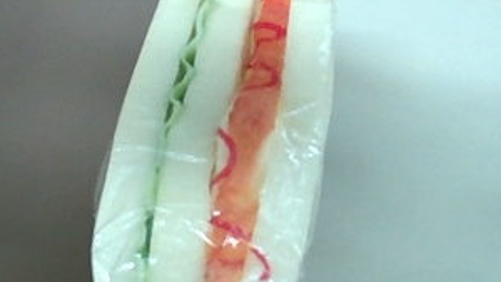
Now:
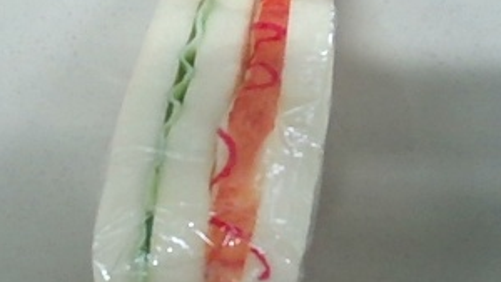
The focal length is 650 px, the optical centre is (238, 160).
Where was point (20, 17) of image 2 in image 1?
[366, 69]
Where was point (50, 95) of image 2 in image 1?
[370, 120]
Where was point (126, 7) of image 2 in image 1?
[435, 74]
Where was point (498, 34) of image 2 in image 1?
out of view
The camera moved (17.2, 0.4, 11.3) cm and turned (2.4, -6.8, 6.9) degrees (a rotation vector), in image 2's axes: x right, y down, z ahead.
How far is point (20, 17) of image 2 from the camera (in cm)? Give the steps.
Match in image 1: (366, 69)
Lens distortion: small
Corrected for the turn = (366, 69) rotated by (-2.4, 6.8, -6.9) degrees = (437, 75)
Shift in x = 437 - 20 = 417 px
Pixels from centre = 437 - 238 = 199 px
Depth = (focal length * move right - pixels from centre * move ahead) / shift = (650 * 17.2 - 199 * 11.3) / 417 = (11180 - 2248.7) / 417 = 8931.3 / 417 = 21.4 cm
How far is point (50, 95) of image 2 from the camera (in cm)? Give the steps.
Match in image 1: (370, 120)
Lens distortion: small
Corrected for the turn = (370, 120) rotated by (-2.4, 6.8, -6.9) degrees = (448, 126)
Shift in x = 448 - 50 = 398 px
Pixels from centre = 448 - 238 = 210 px
Depth = (focal length * move right - pixels from centre * move ahead) / shift = (650 * 17.2 - 210 * 11.3) / 398 = (11180 - 2373) / 398 = 8807 / 398 = 22.1 cm
